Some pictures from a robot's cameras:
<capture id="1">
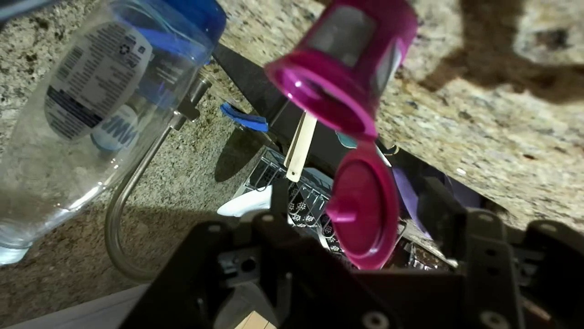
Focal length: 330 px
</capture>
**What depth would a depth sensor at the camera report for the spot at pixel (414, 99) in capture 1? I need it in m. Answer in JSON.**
{"estimate_m": 0.184}

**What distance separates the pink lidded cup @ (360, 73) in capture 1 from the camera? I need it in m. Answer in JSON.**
{"estimate_m": 0.110}

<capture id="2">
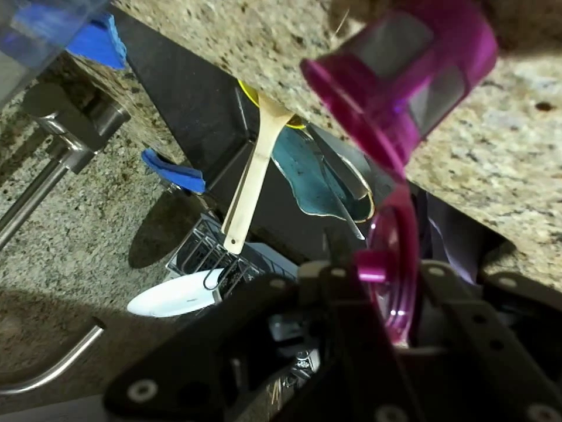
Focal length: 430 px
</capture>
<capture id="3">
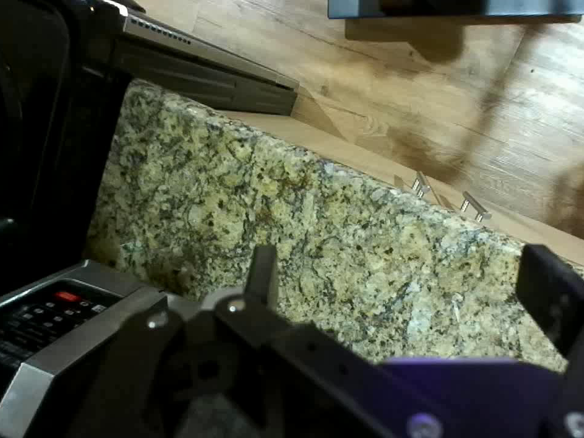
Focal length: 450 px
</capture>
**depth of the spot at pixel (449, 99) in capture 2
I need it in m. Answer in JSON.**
{"estimate_m": 0.132}

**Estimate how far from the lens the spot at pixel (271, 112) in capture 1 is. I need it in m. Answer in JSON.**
{"estimate_m": 0.828}

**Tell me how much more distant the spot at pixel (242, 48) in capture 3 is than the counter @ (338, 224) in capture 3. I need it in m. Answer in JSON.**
{"estimate_m": 0.865}

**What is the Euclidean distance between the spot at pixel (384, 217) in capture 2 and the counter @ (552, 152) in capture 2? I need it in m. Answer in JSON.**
{"estimate_m": 0.070}

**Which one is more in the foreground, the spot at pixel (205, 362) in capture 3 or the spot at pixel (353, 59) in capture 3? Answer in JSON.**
{"estimate": "spot at pixel (205, 362) in capture 3"}

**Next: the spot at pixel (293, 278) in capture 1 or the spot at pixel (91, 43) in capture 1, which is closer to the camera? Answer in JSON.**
{"estimate": "spot at pixel (293, 278) in capture 1"}

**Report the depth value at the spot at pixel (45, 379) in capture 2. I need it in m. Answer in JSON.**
{"estimate_m": 0.451}

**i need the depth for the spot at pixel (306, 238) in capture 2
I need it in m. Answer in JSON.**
{"estimate_m": 0.742}

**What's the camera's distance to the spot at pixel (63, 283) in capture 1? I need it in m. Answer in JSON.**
{"estimate_m": 0.699}

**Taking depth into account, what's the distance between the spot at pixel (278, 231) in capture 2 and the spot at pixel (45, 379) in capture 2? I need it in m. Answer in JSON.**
{"estimate_m": 0.414}

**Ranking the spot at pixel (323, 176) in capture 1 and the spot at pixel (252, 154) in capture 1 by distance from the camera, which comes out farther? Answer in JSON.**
{"estimate": "spot at pixel (252, 154) in capture 1"}

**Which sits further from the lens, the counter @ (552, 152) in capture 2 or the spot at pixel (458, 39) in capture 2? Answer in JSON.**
{"estimate": "counter @ (552, 152) in capture 2"}

